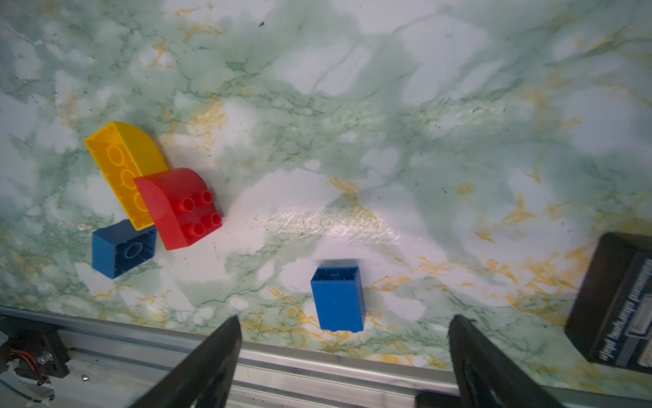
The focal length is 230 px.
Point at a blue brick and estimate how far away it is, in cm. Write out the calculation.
Position in the image: (336, 284)
Opposite edges: (315, 303), (362, 296)
Apparent size = sqrt((362 - 315)^2 + (303 - 296)^2) = 48 px
True size: about 3.3 cm
Distance from the camera = focal length * true size / apparent size = 230 * 3.3 / 48 = 15.8 cm
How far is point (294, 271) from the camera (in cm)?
17.3
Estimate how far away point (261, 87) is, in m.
0.14
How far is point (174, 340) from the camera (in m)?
0.23
